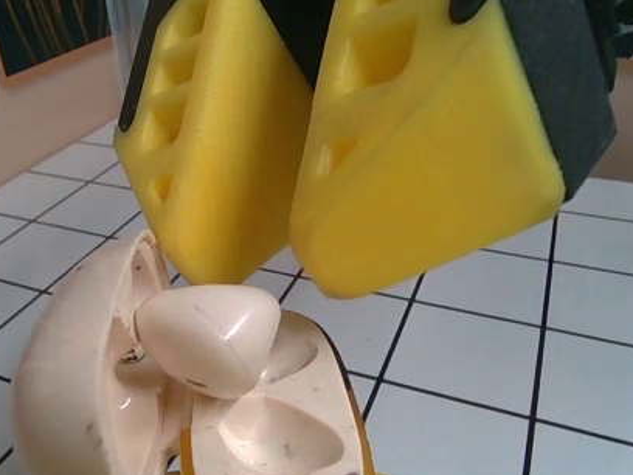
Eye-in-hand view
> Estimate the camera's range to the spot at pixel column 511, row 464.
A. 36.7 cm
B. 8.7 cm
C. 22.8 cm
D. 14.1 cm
A.
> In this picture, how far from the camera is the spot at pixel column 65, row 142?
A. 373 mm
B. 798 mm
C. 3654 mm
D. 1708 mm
B.
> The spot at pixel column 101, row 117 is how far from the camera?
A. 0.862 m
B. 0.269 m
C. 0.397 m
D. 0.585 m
A.
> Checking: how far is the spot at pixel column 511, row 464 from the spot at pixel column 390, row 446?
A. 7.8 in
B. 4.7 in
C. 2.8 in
C.
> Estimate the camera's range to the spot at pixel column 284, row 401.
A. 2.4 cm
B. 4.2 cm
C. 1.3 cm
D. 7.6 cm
D.
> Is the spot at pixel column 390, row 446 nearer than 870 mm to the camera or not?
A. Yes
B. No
A.
